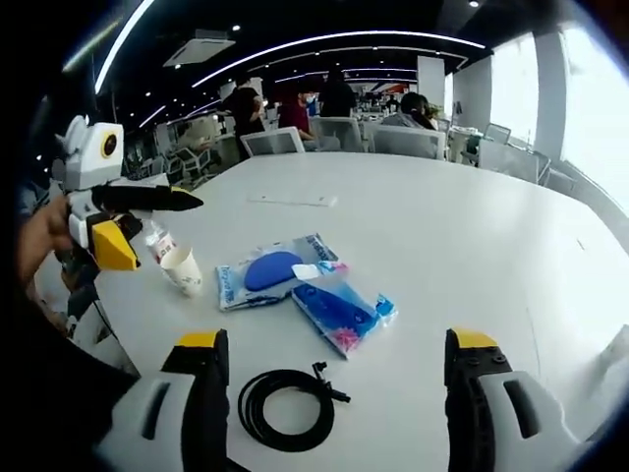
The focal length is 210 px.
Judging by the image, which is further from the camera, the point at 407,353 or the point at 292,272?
the point at 292,272

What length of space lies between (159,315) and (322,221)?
446mm

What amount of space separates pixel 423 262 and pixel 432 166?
72.6cm

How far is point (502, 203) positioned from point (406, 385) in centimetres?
74.4

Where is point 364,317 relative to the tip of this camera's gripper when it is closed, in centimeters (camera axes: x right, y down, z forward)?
(3.4, 4.6, 13.3)

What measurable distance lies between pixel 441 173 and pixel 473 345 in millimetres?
926

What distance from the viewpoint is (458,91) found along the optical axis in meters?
3.46

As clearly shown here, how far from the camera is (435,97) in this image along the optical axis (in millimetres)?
3756

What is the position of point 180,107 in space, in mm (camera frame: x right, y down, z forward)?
(-4086, -3619, 3702)

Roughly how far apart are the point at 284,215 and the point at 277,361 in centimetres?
40.2

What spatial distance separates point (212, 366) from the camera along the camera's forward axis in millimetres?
63

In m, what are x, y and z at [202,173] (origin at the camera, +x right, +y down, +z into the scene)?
(-2.514, -1.320, 3.424)

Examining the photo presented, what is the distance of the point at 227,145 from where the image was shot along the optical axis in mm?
3375

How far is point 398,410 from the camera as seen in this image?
0.584 ft

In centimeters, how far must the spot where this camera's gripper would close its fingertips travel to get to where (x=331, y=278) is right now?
14.5

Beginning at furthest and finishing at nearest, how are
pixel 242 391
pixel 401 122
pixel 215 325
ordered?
pixel 401 122 → pixel 215 325 → pixel 242 391

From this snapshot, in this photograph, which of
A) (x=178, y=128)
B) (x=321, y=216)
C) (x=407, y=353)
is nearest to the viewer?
(x=407, y=353)

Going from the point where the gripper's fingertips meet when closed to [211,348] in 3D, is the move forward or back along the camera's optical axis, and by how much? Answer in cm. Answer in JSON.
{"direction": "back", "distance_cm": 5.4}

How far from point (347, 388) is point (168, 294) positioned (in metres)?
0.40

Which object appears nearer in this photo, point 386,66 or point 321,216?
point 321,216

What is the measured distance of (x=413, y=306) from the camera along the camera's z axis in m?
0.30

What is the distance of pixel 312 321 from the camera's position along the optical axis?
11.76 inches

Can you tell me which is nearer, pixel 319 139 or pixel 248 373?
pixel 248 373

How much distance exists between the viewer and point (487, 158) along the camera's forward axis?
0.91 metres

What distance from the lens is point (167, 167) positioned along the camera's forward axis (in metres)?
3.09

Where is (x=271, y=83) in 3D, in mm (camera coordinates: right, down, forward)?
(-1587, -4279, 4331)

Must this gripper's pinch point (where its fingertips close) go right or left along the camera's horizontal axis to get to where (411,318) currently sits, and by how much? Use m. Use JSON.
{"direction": "right", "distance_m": 0.112}
